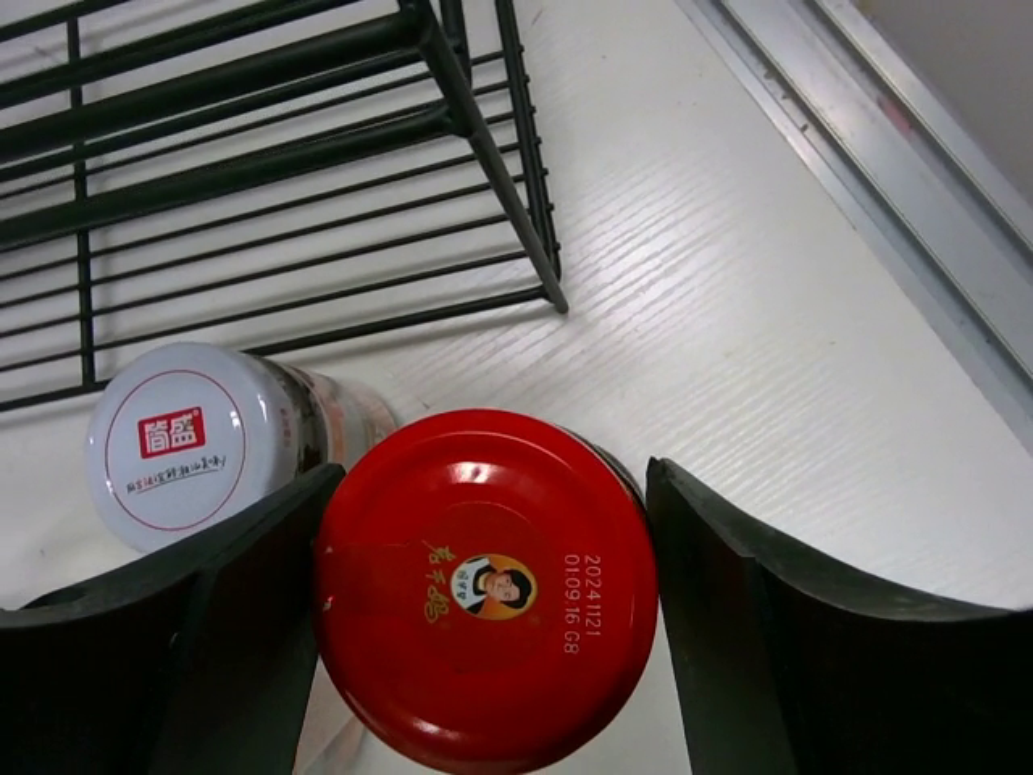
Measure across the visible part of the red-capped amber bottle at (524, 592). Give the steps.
Actual size ~ 6.1 cm
Endpoints: (315, 592), (656, 592)
Size in the image = 656 - 315 = 341 px
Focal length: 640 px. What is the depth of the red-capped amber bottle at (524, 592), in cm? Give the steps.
Depth = focal length * actual size / size in the image = 640 * 6.1 / 341 = 11.4 cm
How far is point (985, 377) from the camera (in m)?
0.235
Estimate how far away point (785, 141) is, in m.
0.251
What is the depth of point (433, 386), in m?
0.263
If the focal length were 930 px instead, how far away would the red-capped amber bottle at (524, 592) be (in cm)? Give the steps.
Depth = focal length * actual size / size in the image = 930 * 6.1 / 341 = 16.6 cm
